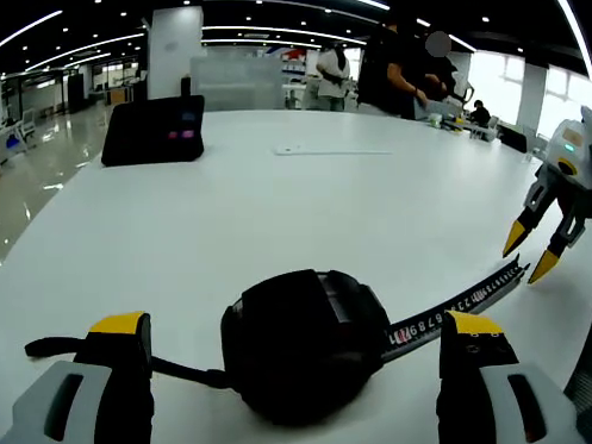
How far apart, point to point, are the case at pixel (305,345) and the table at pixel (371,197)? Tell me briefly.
Somewhere around 0.32 m.
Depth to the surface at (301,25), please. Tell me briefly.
Looks like 4.60 m.
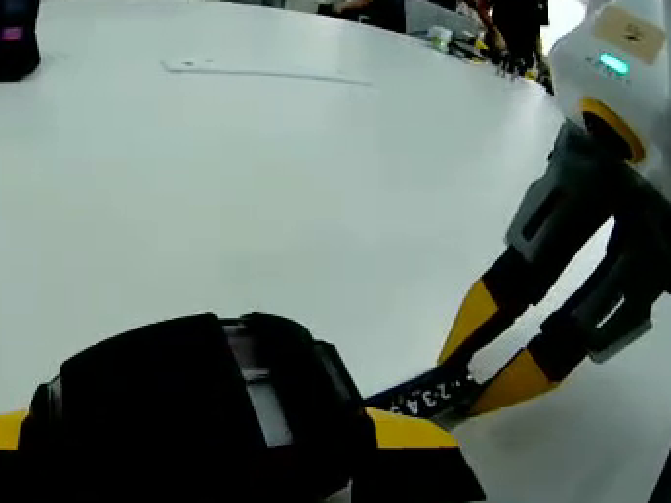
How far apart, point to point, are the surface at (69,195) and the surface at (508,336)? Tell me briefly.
Somewhere around 0.29 m.
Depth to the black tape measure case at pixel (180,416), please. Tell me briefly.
Looks like 0.08 m.
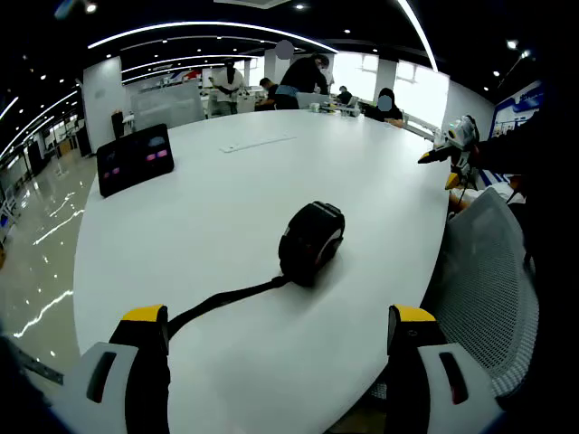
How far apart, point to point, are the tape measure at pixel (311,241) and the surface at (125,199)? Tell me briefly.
Somewhere around 0.44 m.
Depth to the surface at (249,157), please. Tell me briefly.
Looks like 0.51 m.
